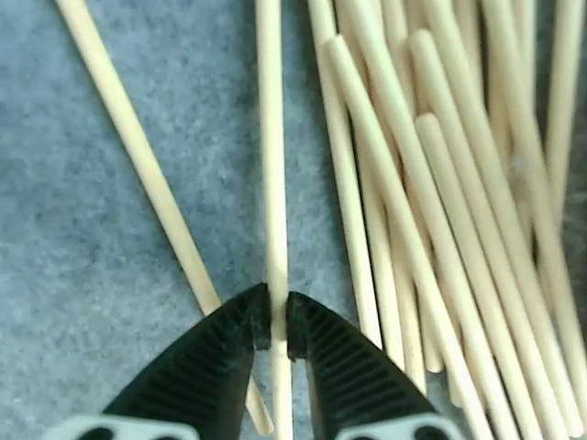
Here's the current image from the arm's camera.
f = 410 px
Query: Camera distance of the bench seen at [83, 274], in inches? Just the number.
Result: 4.8
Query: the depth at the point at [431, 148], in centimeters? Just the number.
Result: 11.2
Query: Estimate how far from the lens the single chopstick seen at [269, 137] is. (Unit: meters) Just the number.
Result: 0.109
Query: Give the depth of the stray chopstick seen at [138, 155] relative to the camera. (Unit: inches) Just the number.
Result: 4.4
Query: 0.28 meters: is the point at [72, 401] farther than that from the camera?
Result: No
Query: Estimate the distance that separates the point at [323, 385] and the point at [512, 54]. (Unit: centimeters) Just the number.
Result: 9.1
